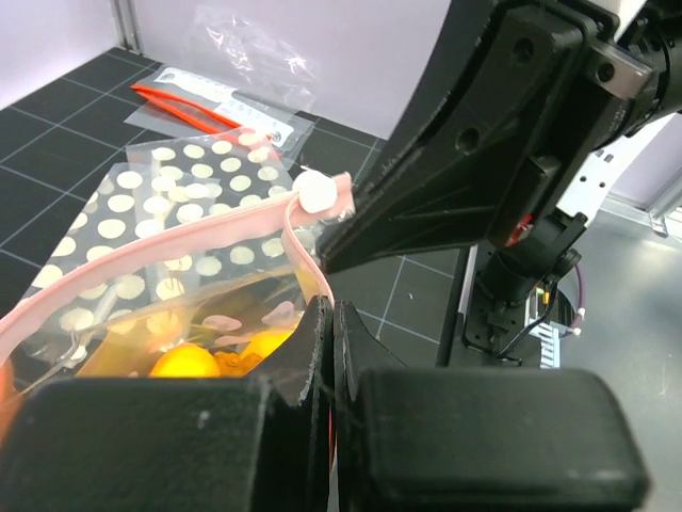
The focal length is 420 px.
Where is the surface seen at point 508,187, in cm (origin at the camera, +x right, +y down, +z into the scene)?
(6.8, -2.9, 17.0)

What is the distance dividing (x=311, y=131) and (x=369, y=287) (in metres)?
0.317

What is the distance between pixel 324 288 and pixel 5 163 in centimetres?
60.1

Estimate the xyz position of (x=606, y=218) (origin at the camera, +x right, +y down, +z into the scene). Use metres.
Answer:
(0.430, -0.065, 0.673)

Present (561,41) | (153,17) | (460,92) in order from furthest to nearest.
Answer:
(153,17)
(460,92)
(561,41)

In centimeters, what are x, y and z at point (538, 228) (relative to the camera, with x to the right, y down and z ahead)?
(19.9, -3.0, 42.1)

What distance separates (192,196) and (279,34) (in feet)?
1.165

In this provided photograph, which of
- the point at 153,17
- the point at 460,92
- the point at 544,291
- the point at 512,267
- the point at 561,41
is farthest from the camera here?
the point at 153,17

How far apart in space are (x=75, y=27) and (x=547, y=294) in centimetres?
86.1

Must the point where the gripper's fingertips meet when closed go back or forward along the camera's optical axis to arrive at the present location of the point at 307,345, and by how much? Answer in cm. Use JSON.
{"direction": "back", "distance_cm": 5.1}

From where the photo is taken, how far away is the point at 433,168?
159 millimetres

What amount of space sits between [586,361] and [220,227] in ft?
1.619

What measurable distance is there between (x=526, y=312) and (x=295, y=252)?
44.7 cm

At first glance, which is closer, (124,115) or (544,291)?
(544,291)

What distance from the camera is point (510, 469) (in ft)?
0.098

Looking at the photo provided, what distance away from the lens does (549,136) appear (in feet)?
0.524

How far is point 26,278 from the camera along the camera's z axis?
44.5 centimetres

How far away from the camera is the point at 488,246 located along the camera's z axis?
1.850 ft

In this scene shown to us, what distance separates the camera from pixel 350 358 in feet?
0.293

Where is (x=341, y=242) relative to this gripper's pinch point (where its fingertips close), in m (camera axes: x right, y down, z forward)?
(0.003, -0.025, 0.029)

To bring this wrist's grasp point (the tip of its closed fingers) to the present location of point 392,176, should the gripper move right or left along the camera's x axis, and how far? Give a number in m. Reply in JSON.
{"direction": "right", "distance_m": 0.024}

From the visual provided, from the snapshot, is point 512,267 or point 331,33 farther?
point 331,33

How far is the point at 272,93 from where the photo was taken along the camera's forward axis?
2.424 feet

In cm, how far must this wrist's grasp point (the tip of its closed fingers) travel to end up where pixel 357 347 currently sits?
5.3

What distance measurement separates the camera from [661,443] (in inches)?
17.30

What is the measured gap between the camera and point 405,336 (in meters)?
0.478

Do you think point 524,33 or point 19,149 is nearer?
point 524,33
